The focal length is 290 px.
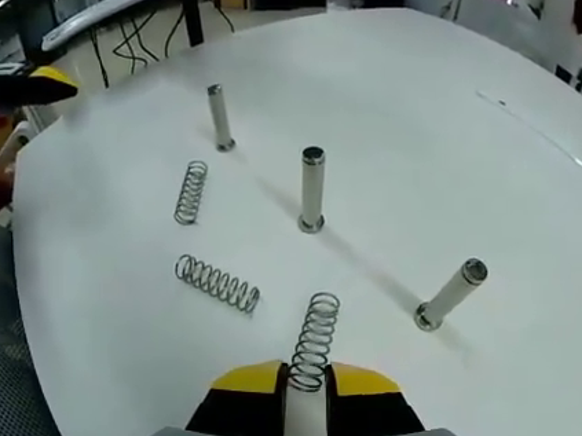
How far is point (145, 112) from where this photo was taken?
308 millimetres

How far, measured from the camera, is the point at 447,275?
0.534ft

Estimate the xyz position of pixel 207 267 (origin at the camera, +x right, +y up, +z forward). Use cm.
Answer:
(-5.1, -3.0, 17.0)

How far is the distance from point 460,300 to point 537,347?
9.4 centimetres

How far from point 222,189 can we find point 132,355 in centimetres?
13.3

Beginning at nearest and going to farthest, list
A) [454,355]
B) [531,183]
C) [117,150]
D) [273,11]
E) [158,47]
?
[454,355] → [531,183] → [117,150] → [158,47] → [273,11]

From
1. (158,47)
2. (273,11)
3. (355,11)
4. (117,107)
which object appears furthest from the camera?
(273,11)

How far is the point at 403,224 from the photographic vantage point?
18.9 centimetres

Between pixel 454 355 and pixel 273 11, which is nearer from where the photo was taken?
pixel 454 355

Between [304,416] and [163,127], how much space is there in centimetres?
29.1

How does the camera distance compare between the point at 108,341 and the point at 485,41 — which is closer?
the point at 108,341

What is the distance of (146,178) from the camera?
0.753 ft

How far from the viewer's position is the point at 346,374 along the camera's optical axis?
94 millimetres

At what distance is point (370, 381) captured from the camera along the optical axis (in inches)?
3.39

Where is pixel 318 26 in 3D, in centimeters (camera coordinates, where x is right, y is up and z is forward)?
(5.4, 40.3, 51.5)

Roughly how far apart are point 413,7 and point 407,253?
15.308ft

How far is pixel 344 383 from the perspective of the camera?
0.088 meters

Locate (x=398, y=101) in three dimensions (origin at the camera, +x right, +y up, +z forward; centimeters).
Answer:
(12.1, 13.5, 29.9)

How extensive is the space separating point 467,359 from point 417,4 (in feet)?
15.458

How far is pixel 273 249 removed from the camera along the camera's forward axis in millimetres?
180

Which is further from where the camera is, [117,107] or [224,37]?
[224,37]

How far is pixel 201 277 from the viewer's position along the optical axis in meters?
0.168

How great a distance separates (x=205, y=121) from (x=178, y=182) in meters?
0.089
